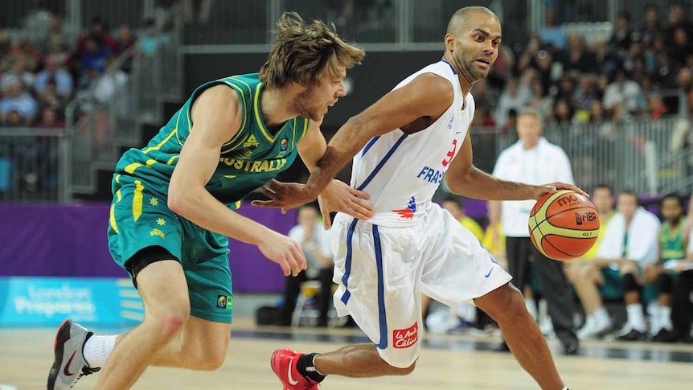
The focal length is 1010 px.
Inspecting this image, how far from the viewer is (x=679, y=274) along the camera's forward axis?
9594 mm

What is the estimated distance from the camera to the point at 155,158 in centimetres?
437

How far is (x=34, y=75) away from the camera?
17.5 meters

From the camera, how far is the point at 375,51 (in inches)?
649

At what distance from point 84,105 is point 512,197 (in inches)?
475

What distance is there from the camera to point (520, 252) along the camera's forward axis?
8922 millimetres

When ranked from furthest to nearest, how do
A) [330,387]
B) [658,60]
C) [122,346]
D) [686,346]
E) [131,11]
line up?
[131,11], [658,60], [686,346], [330,387], [122,346]

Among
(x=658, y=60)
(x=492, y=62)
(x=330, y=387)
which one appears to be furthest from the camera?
(x=658, y=60)

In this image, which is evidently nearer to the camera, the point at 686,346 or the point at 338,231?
the point at 338,231

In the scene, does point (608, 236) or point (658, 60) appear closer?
point (608, 236)

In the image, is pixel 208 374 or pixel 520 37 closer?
pixel 208 374

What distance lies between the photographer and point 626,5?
650 inches

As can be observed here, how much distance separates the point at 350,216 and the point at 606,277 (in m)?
6.18

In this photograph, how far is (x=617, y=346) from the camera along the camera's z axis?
30.8 ft

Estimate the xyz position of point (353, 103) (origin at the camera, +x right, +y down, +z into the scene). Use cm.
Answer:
(11, -151, 1666)

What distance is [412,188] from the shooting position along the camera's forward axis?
4.79m

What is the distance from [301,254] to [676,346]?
6532 millimetres

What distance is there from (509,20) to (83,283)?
8.28m

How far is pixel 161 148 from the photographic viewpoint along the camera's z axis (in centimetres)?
440

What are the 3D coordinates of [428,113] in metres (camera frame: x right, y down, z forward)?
(0.37, -0.37, 4.55)

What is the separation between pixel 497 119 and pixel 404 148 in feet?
35.3

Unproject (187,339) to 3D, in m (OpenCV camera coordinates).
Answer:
(-0.72, 0.66, 4.59)

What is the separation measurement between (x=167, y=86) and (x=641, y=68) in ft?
24.9
